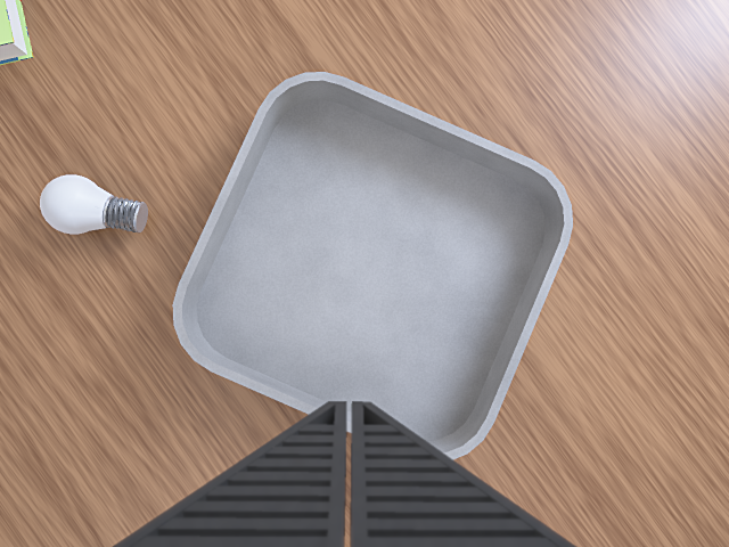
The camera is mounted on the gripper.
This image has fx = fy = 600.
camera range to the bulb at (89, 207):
0.25 metres
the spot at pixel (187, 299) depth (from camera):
0.25 metres
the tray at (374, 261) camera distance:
0.27 metres
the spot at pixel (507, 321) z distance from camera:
0.27 metres
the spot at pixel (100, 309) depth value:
0.27 metres
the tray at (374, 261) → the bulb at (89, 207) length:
0.12 metres
